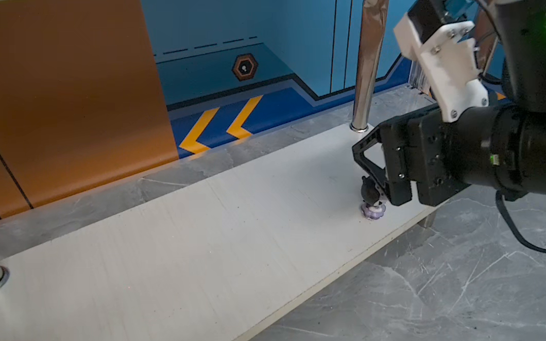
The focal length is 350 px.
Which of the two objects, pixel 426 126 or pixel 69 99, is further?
pixel 69 99

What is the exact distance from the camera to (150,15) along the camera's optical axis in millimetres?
500

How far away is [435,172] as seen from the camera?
0.246 m

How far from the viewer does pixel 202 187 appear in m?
0.459

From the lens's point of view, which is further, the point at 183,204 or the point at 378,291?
the point at 183,204

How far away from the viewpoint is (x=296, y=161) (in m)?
0.488

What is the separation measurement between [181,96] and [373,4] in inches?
12.69

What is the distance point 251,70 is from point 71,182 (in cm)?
31.0

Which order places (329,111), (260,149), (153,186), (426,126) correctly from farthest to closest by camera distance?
(329,111), (260,149), (153,186), (426,126)

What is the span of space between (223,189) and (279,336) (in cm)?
17.4

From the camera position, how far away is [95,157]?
1.884ft

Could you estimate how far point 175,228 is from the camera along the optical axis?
0.413m

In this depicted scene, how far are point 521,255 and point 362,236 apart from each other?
0.806 feet

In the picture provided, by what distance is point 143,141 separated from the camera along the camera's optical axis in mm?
593

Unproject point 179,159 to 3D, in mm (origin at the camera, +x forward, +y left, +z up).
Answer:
(629, 150, 17)

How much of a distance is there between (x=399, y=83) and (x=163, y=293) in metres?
0.699

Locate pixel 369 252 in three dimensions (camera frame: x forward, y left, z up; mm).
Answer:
(379, -110, -87)

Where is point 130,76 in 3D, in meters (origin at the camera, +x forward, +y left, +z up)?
(0.532, 0.191, 0.123)

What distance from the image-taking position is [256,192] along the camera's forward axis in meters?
0.446

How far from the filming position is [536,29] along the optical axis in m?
0.144

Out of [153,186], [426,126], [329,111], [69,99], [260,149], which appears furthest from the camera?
[329,111]

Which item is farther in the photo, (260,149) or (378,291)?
(260,149)

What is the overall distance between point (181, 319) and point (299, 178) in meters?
0.208
